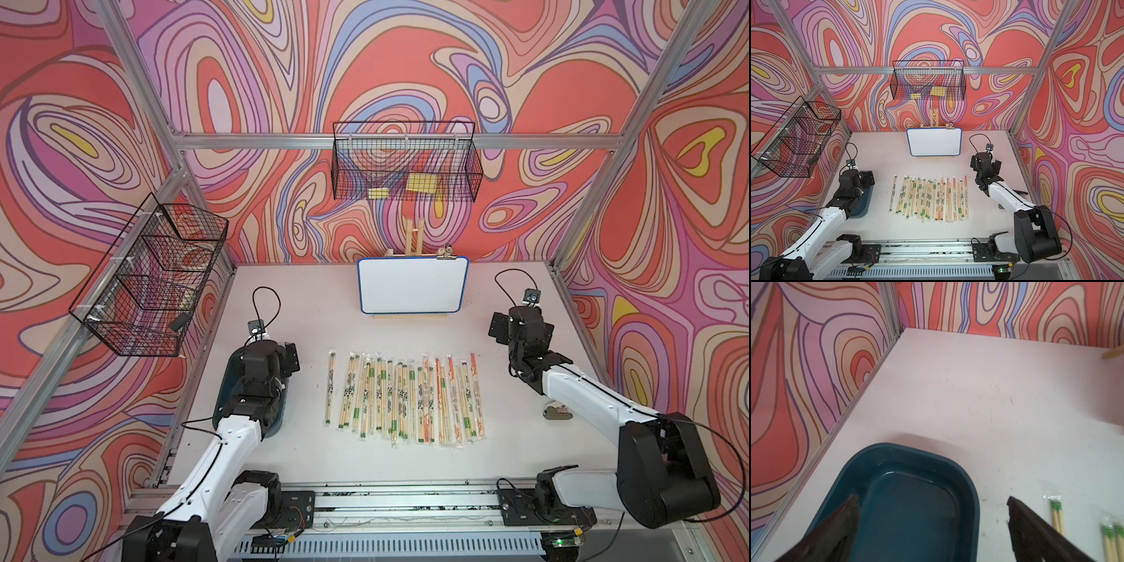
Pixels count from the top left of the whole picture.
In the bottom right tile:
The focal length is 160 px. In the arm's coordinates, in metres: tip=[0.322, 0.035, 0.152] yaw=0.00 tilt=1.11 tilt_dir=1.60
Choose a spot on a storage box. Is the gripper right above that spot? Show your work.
Storage box: at (972, 490)
Spot straight below the gripper: (936, 527)
Error right in the image ~ 0.040 m
Error up in the image ~ 0.026 m
Image right, in the arm's axes = (cos(yaw), sin(yaw)) = (cos(0.00), sin(0.00)) = (1.000, 0.000)
Image up, in the arm's axes = (-sin(yaw), cos(yaw)) = (0.000, 1.000)
Move = error right * image right + error up * image up = 0.040 * (1.000, 0.000) + 0.026 * (0.000, 1.000) = (0.040, 0.026) m
Goal = tip + move = (0.322, 0.035) + (0.040, 0.026) = (0.362, 0.061) m
Distance to move = sqrt(0.040**2 + 0.026**2) = 0.048 m
Lined up (within 0.02 m)? 0.048 >= 0.02, so no
